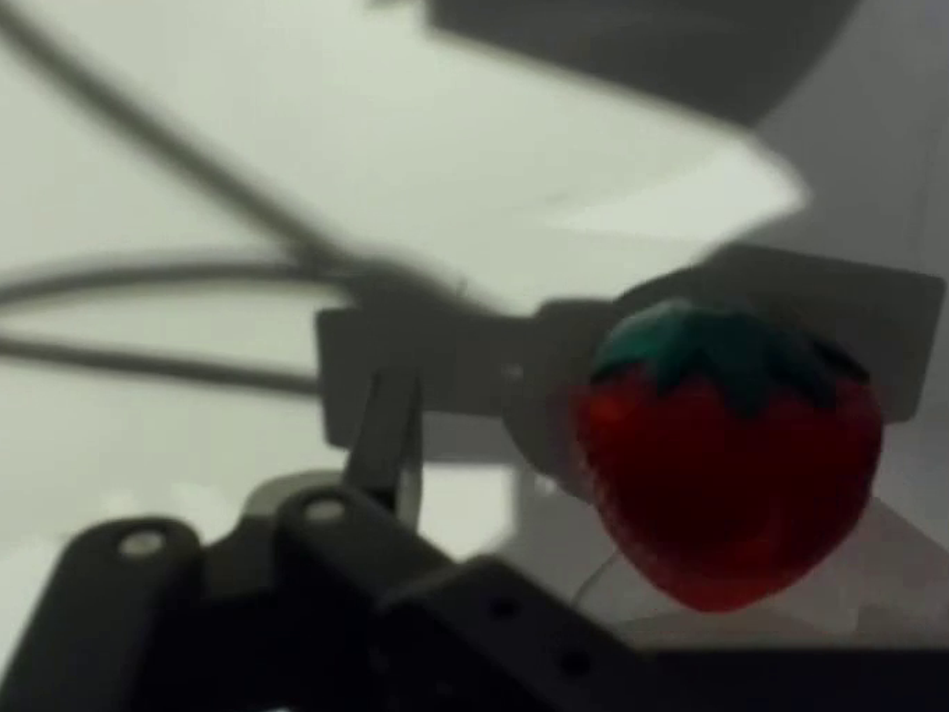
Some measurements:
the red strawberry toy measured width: 5 centimetres
